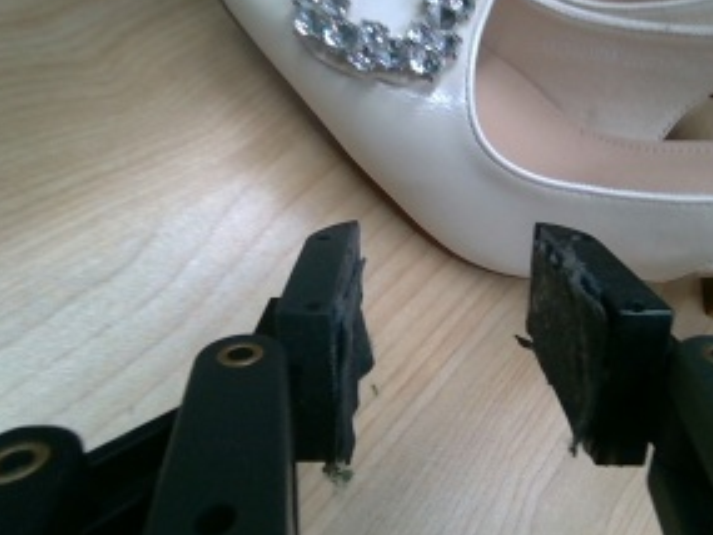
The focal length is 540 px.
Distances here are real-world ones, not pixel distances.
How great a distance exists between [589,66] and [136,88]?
12.8cm

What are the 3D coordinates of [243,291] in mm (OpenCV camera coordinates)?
(-28, 6, 137)

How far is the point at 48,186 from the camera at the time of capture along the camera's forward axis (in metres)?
0.130

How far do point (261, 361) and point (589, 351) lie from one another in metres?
0.046

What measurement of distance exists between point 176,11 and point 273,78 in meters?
0.033

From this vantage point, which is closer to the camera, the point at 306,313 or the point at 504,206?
the point at 306,313

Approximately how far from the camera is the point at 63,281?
0.407 ft

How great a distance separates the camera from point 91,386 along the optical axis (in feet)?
0.389

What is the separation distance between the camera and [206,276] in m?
0.135

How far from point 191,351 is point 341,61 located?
0.077 metres

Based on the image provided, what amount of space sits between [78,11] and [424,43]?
0.307 feet

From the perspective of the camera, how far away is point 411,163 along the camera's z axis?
13.7 cm

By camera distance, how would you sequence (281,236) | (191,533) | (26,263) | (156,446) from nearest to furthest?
(191,533), (156,446), (26,263), (281,236)

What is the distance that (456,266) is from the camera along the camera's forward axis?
0.530ft

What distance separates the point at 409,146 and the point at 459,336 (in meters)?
0.056

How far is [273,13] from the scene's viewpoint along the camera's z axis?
0.453 ft

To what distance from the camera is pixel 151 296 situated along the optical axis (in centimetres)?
12.9

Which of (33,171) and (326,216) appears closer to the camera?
(33,171)

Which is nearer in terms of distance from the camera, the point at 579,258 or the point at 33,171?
the point at 579,258

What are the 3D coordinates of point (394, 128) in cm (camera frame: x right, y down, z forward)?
(0.9, -3.4, 13.3)

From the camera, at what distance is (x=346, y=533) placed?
12.6cm

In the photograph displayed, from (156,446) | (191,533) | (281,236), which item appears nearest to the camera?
(191,533)

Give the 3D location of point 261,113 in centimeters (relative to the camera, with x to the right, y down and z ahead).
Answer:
(-2.7, -4.4, 15.6)
